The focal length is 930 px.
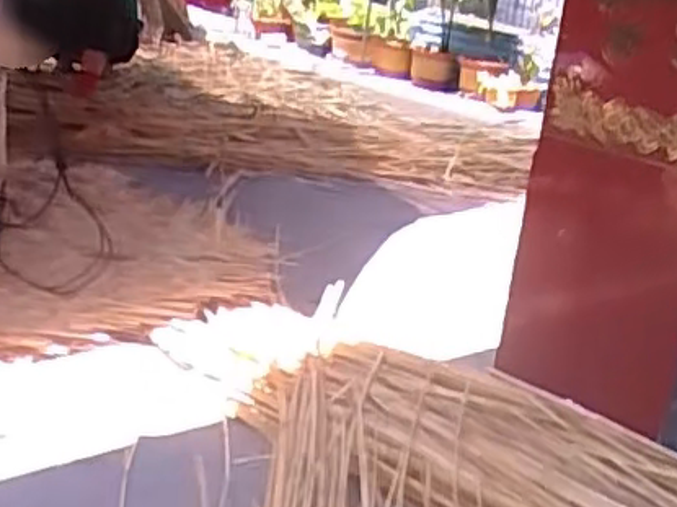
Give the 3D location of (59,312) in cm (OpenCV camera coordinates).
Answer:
(-47.8, 10.1, 166.3)

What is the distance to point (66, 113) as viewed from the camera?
9.092 ft

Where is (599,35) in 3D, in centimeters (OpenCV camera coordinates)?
(30.6, -25.7, 105.7)

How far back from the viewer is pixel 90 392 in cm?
142.3

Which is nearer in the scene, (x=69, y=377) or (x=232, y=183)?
(x=69, y=377)

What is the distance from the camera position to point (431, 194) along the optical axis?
2.886 metres

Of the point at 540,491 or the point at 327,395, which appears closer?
the point at 540,491

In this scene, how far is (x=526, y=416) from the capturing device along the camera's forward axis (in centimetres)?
110.4

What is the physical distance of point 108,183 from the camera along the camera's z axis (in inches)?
92.81

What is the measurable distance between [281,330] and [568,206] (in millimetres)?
655

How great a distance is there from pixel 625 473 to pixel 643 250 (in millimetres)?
1001

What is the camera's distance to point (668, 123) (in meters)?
0.973

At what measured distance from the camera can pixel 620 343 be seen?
6.484 feet

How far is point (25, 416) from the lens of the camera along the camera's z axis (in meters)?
1.331

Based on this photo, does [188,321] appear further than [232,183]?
No

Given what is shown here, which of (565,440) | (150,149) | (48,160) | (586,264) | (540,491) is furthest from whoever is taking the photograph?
(150,149)

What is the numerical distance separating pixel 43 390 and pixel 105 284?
1.548ft

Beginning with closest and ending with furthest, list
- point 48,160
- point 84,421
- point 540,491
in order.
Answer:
point 540,491 < point 84,421 < point 48,160

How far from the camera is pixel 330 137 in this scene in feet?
9.486

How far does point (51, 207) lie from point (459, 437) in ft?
4.570

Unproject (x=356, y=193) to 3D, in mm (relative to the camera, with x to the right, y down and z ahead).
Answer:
(55, -177, 2730)

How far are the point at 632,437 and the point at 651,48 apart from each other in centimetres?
44.6

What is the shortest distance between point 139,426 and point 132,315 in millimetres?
386
